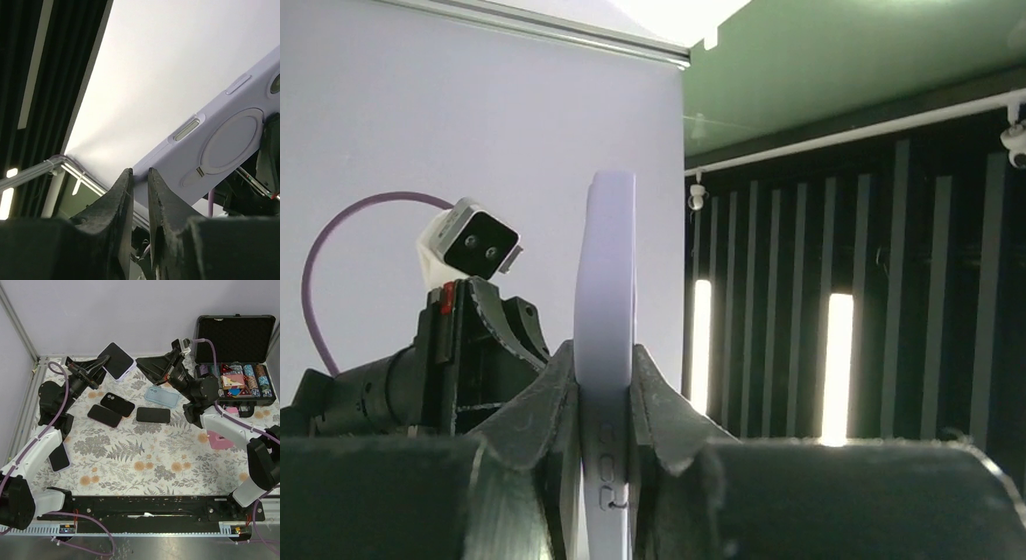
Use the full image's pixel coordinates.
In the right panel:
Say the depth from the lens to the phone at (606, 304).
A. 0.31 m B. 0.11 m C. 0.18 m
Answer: B. 0.11 m
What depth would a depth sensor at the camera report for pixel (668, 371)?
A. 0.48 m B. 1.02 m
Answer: B. 1.02 m
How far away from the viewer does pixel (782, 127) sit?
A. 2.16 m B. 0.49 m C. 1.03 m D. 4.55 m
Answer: A. 2.16 m
